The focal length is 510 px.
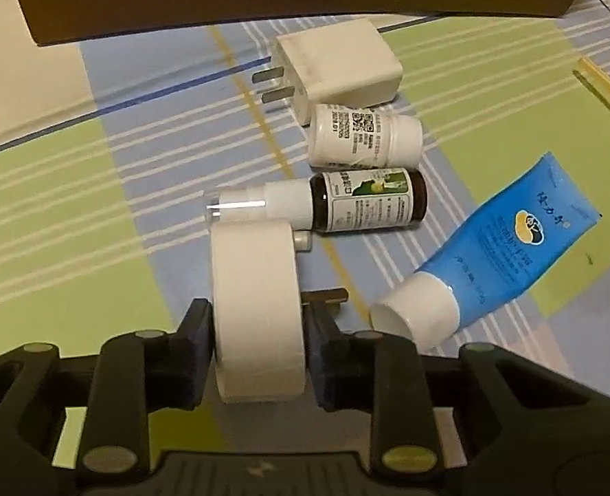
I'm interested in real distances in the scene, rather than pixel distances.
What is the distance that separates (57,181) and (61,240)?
0.029 m

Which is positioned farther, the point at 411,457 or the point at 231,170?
the point at 231,170

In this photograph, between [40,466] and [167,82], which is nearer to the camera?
[40,466]

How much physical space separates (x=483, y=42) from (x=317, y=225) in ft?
0.551

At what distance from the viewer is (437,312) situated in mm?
180

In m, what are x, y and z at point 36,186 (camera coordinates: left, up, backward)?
(0.119, 0.025, -0.204)

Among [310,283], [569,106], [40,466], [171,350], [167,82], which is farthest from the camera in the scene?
[569,106]

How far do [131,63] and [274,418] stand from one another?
0.589ft

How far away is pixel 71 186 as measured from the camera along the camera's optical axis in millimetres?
208

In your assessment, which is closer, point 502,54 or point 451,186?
point 451,186

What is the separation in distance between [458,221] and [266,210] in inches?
3.58

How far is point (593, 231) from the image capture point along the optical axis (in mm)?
238

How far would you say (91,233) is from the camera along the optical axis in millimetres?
202

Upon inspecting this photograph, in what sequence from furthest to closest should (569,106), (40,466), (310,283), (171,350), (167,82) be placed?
(569,106) > (167,82) > (310,283) > (171,350) > (40,466)

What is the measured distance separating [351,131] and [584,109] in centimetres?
16.6

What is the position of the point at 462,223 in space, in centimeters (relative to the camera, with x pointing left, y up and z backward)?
(-7.3, 1.0, -22.8)

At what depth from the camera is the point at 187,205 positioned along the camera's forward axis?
0.213 m

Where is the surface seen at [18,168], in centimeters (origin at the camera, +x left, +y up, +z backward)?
(13.0, 3.4, -20.6)

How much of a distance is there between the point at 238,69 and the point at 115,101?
63 millimetres

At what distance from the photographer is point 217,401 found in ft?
0.604

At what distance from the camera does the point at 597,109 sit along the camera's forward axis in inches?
10.69

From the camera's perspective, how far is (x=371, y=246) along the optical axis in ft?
0.714

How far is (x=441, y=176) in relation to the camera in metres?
0.236
